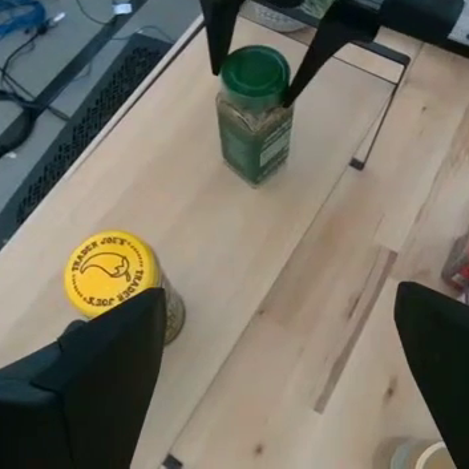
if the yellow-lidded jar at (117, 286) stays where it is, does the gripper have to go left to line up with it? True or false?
True.
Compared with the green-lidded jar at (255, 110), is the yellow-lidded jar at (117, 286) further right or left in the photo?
left
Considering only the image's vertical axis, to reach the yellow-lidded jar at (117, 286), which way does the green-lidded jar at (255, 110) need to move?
down
